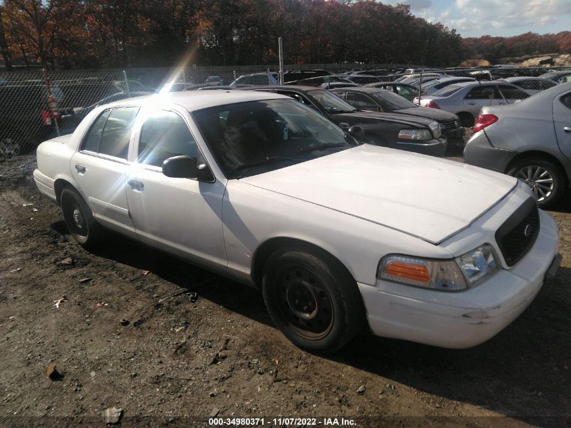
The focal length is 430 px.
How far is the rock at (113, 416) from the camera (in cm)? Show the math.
Edge pixels: (102, 415), (122, 415)
Actual size ~ 11.4 cm
Size in pixels = 122 - 102 = 20 px
Distance = focal length * actual size / size in pixels = 430 * 11.4 / 20 = 245.1 cm
